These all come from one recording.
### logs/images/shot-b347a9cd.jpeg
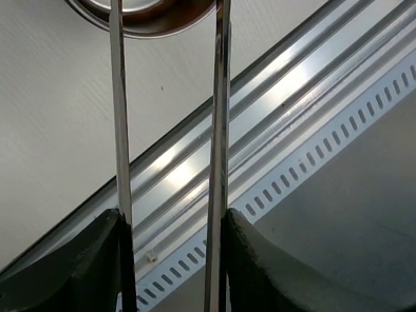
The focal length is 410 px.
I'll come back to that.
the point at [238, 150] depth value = 38.0 cm
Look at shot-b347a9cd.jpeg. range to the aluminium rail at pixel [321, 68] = 38.2 cm
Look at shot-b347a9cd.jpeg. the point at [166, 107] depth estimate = 33.8 cm
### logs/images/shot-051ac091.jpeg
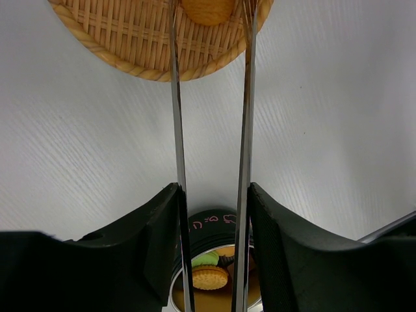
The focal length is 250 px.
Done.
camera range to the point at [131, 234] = 7.6 cm
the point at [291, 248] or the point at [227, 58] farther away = the point at [227, 58]
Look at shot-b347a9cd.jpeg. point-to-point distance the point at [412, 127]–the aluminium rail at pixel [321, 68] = 14.3 cm
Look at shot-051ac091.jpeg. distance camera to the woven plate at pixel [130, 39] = 19.9 cm
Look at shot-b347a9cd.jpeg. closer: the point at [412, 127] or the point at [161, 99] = the point at [161, 99]
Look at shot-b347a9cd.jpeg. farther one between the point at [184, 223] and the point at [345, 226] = the point at [345, 226]
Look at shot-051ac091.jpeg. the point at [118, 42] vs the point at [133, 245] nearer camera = the point at [133, 245]
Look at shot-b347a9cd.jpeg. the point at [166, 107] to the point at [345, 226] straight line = 26.0 cm
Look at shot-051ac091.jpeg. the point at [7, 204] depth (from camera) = 24.7 cm
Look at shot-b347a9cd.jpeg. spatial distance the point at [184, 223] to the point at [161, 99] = 12.2 cm
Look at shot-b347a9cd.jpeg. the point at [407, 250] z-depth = 53.0 cm
